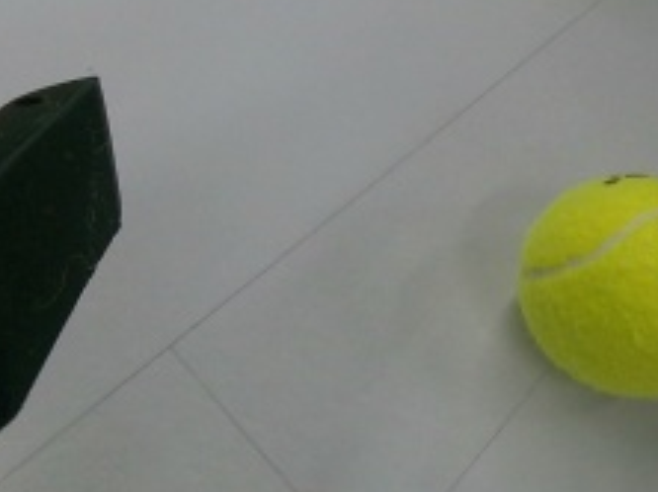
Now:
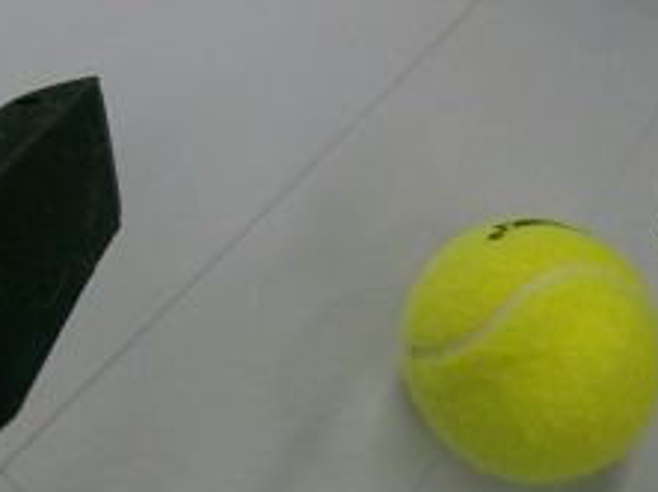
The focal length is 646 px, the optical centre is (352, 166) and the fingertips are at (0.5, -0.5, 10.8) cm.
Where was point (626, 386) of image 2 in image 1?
out of view
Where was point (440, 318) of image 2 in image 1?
[561, 242]
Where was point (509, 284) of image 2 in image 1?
[625, 214]
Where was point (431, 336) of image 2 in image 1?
[551, 257]
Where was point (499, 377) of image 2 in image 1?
[614, 286]
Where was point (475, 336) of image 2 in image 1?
[594, 254]
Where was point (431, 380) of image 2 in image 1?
[550, 293]
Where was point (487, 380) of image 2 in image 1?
[603, 289]
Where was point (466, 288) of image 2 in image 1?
[586, 218]
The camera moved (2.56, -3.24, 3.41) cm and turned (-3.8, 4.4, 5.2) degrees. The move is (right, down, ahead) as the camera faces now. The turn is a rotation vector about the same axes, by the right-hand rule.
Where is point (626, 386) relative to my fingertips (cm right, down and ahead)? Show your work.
Same point in image 1: out of view, so can't triangulate
Depth ≈ 14.4 cm
Right of the camera = (x - centre x) * depth / focal length = (626 - 352) * 14.4 / 646 = 6.1 cm
Down from the camera = (y - centre y) * depth / focal length = (386 - 166) * 14.4 / 646 = 4.9 cm
Offset = (right, down, depth) - fingertips = (6.1, 4.9, 14.4) - (0.5, -0.5, 10.8) = (5.6, 5.4, 3.6) cm
Between the fingers? no
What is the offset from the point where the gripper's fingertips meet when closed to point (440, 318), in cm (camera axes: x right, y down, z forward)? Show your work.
Same point in image 1: (561, 242)
Lens distortion: small
With the camera's turn undone = (561, 242) rotated by (3.8, -4.4, -5.2) degrees = (511, 181)
Shift in y = 181 - 318 = -137 px
Pixels from centre = 181 - 166 = 15 px
Depth = (focal length * move down - pixels from centre * move ahead) / shift = (646 * (-3.24) - 15 * 3.41) / (-137) = (-2093.04 - 51.15) / (-137) = -2144.19 / (-137) = 15.7 cm
Right of the camera = (x - centre x) * depth / focal length = (440 - 352) * 15.7 / 646 = 2.1 cm
Down from the camera = (y - centre y) * depth / focal length = (318 - 166) * 15.7 / 646 = 3.7 cm
Offset = (right, down, depth) - fingertips = (2.1, 3.7, 15.7) - (0.5, -0.5, 10.8) = (1.6, 4.2, 4.9) cm
Between the fingers? no
